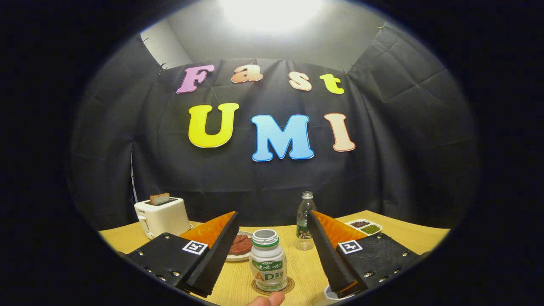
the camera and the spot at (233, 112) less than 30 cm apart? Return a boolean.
false
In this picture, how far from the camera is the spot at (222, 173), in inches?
That's 25.5 in.
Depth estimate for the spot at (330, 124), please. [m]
0.829 m from the camera.
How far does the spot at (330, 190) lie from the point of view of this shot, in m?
It's about 0.735 m away.
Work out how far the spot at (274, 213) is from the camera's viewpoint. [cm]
Somewhere near 65.6 cm.
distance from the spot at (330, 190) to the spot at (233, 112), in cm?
Best guess: 74.8 cm.
